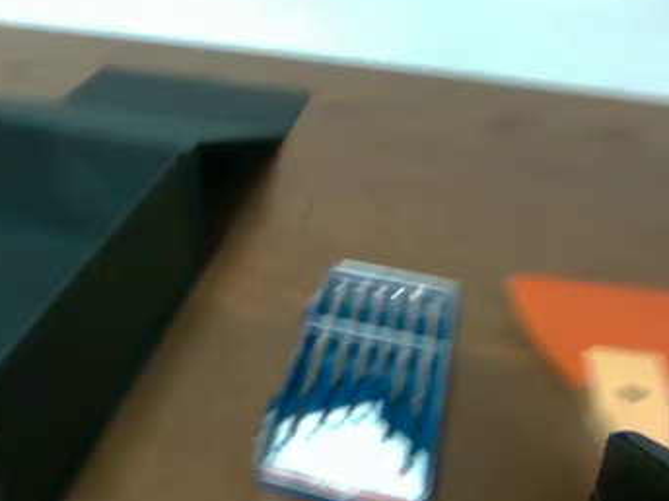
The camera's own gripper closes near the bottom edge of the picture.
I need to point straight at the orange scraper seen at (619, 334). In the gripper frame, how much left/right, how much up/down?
Right by 16.8 centimeters and down by 10.1 centimeters

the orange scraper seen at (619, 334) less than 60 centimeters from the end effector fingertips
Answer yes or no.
Yes

